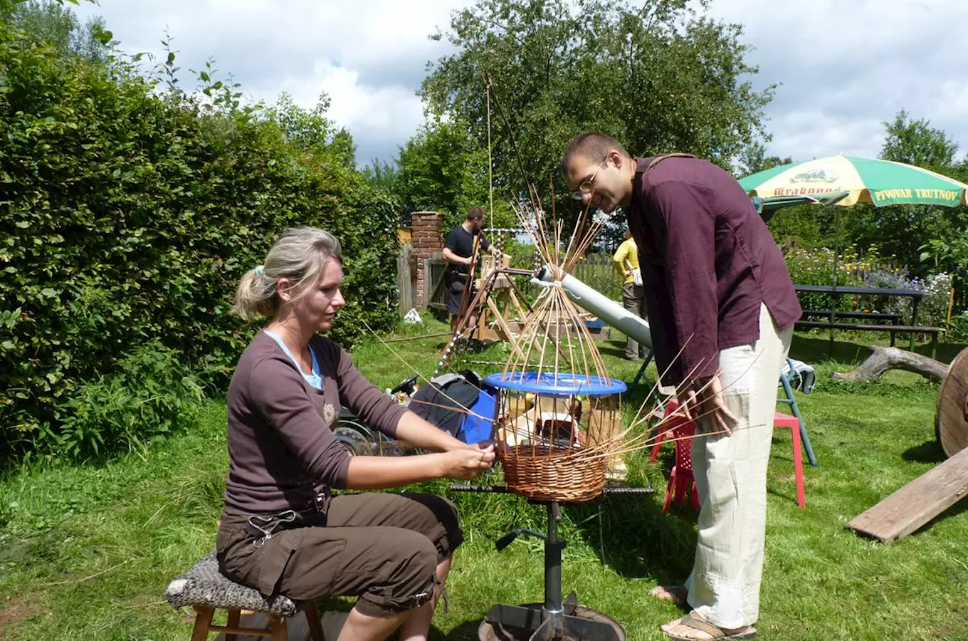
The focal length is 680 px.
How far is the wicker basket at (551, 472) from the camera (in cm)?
205.5
